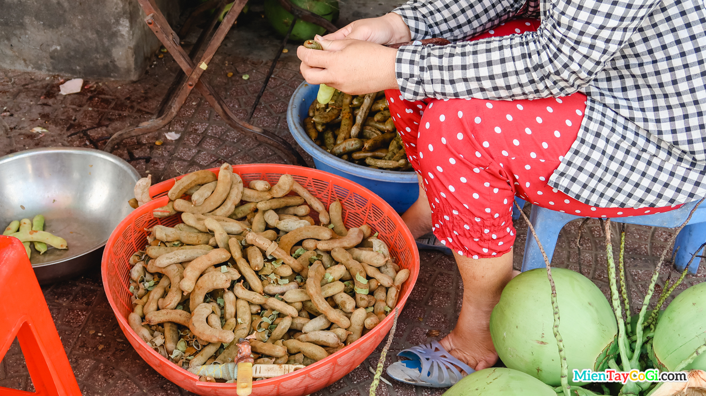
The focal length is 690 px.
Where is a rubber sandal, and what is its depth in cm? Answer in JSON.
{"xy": [428, 366], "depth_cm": 106.5}
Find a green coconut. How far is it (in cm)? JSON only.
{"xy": [536, 325], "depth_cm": 88.6}
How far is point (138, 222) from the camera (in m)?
1.146
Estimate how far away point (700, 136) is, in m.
0.842
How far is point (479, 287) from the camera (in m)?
1.018
